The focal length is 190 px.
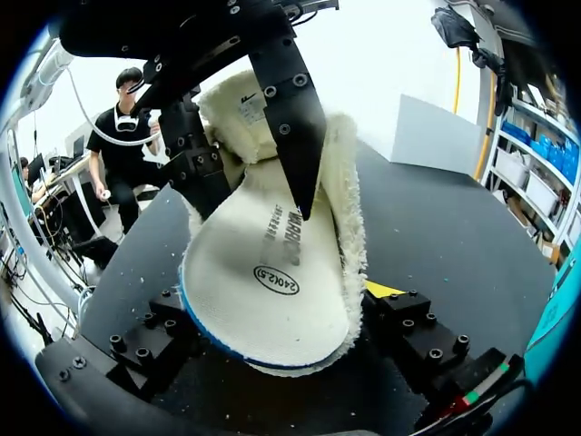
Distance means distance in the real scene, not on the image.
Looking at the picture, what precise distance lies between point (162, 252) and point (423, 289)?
222 mm

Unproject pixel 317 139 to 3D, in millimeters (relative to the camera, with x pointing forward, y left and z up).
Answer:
(73, -11, 31)

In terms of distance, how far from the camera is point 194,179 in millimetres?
91

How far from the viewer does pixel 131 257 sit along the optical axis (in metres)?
0.133

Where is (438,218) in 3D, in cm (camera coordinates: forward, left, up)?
(18.7, -18.6, -0.4)

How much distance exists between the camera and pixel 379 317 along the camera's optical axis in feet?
0.227

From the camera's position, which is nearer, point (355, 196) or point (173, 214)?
point (355, 196)

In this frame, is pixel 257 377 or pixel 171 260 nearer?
pixel 257 377

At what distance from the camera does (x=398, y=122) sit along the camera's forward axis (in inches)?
11.22

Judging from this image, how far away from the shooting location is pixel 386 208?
20.3 cm

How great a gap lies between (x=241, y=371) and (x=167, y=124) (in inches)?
5.78

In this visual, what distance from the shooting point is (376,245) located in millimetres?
155

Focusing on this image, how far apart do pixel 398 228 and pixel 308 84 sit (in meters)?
0.163

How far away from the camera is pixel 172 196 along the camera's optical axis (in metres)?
0.222

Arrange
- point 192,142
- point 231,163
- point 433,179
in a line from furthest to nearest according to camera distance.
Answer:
point 433,179, point 231,163, point 192,142

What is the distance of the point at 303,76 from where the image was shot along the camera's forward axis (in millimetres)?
66

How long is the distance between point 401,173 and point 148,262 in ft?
1.239
